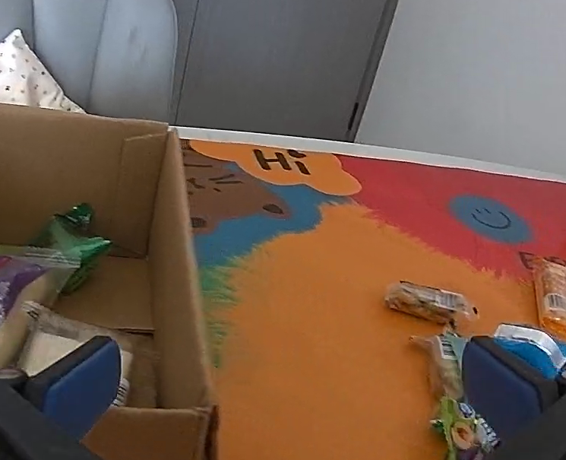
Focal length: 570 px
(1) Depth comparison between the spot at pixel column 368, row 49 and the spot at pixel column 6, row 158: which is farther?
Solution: The spot at pixel column 368, row 49
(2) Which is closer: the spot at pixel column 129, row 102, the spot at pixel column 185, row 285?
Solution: The spot at pixel column 185, row 285
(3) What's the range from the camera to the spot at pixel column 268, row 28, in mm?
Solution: 1931 mm
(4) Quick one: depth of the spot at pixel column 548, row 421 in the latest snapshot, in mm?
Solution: 79 mm
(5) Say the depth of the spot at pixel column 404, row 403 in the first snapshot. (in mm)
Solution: 319 mm
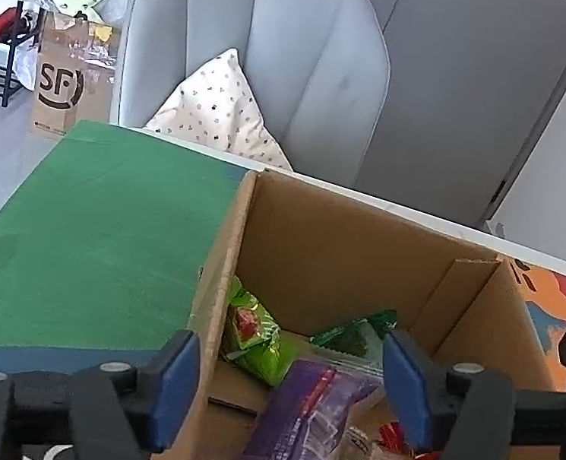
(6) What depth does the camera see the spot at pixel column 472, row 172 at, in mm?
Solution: 2097 mm
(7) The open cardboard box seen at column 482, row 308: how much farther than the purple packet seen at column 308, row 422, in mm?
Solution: 71 mm
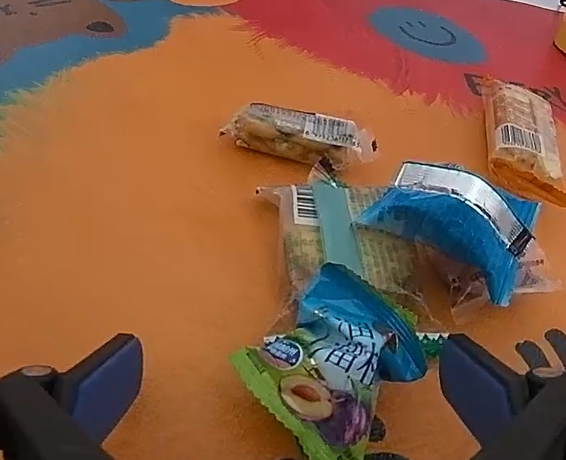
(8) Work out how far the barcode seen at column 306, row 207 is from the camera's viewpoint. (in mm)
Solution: 204 mm
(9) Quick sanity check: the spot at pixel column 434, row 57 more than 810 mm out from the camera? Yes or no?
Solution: No
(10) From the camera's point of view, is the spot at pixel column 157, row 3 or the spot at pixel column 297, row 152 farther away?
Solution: The spot at pixel column 157, row 3
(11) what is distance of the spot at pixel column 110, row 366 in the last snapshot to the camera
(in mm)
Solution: 124 mm
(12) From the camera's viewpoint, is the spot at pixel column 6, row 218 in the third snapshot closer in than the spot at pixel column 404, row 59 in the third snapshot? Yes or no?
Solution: Yes
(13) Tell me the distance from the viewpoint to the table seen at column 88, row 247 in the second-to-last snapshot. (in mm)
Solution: 351 mm
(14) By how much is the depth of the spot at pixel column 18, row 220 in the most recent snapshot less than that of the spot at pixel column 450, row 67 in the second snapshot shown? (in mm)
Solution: 1672 mm
